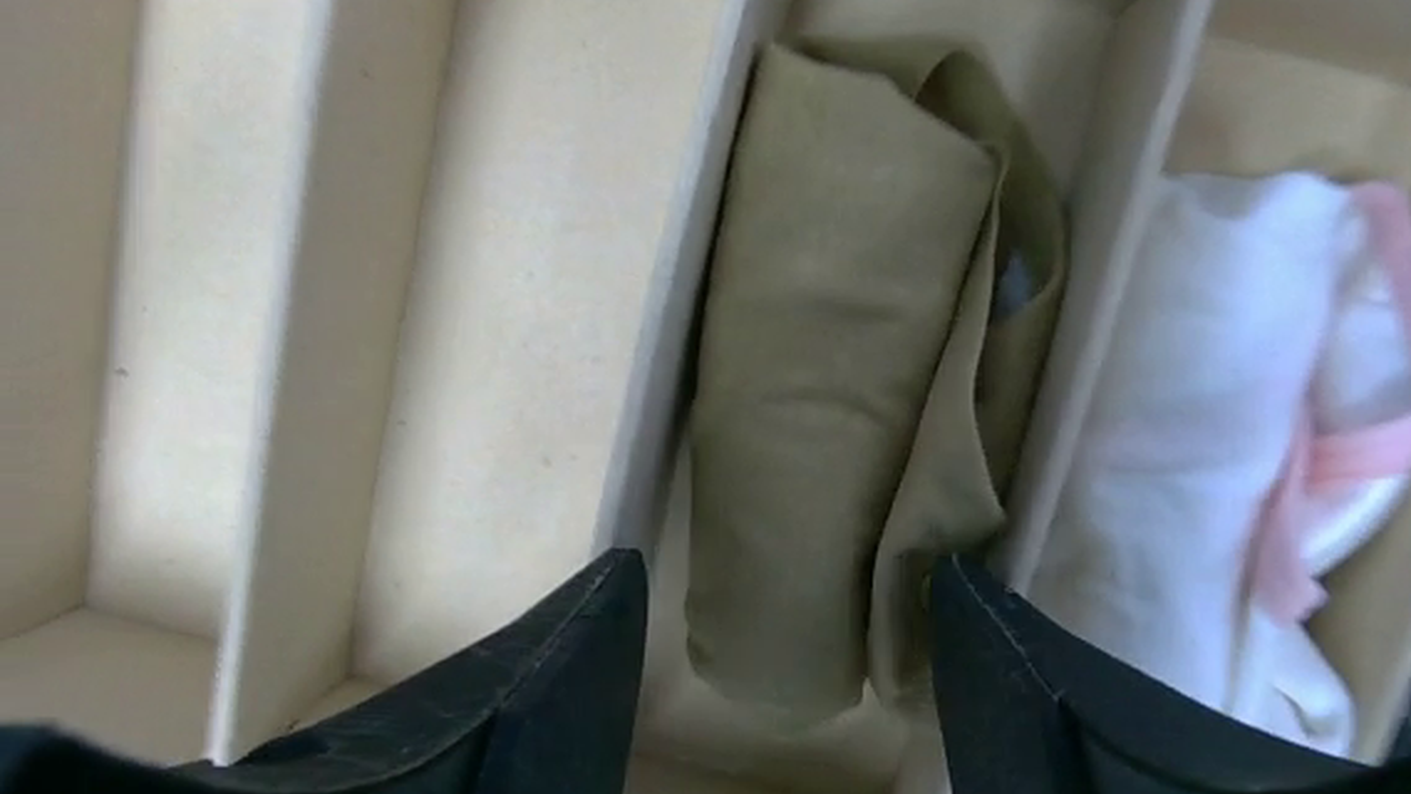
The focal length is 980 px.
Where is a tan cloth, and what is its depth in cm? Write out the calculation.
Pixel: (861, 400)
Opposite edges: (807, 720), (928, 43)
Size in the image = √((928 - 807)² + (720 - 43)²) = 688 px
Real size ≈ 11.0 cm
Depth = focal length × real size / size in the image = 980 × 11.0 / 688 = 15.7 cm
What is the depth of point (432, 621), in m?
0.195
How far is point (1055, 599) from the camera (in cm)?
16.1
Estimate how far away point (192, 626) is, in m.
0.200
